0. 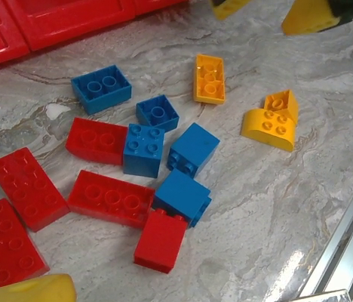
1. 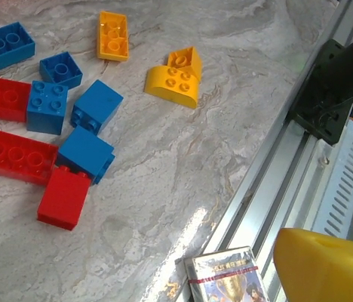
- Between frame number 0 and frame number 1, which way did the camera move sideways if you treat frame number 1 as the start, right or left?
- Left.
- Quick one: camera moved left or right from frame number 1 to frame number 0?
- Left.
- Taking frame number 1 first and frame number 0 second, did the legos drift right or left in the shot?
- Right.
